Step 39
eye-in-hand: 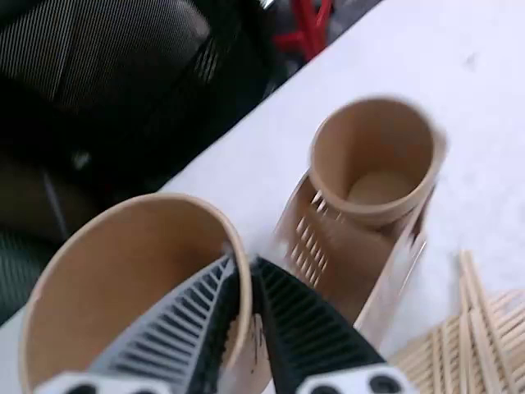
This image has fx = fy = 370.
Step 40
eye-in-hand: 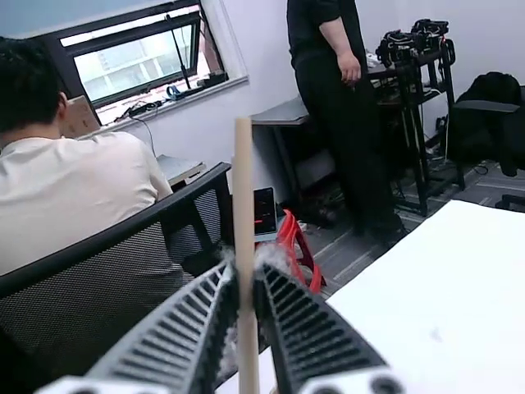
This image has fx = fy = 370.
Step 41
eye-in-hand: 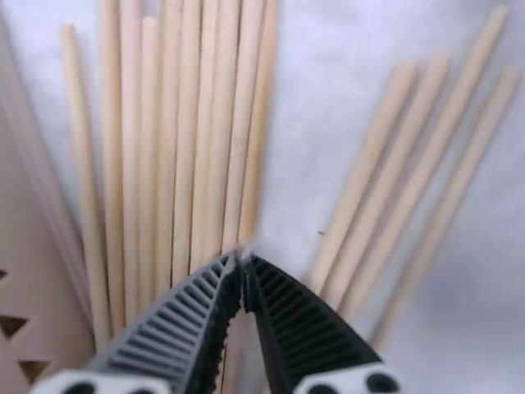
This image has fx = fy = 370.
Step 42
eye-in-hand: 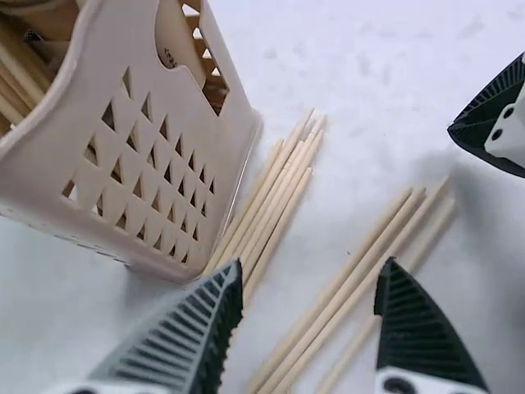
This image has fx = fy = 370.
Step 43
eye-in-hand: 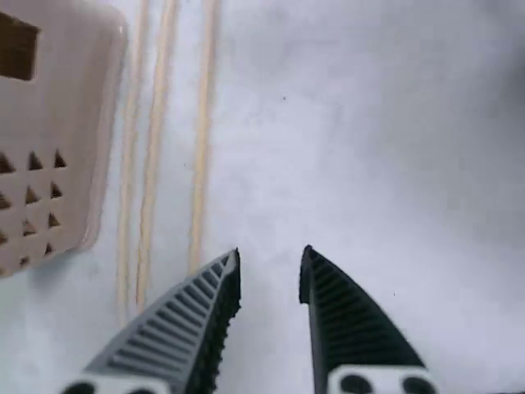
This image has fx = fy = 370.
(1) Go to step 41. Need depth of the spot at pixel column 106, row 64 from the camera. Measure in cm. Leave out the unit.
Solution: 10.5
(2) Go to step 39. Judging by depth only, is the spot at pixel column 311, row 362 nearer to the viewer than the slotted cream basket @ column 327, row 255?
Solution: yes
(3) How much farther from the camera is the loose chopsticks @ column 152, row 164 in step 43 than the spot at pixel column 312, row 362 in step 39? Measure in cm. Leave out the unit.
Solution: 11.4
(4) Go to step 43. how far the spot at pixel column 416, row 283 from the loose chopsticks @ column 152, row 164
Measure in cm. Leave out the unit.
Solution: 15.1
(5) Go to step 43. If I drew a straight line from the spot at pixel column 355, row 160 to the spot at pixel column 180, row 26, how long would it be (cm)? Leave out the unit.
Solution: 11.1
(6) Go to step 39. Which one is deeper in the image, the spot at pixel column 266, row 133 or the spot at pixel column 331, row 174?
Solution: spot at pixel column 266, row 133
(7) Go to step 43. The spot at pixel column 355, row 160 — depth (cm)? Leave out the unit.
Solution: 18.3
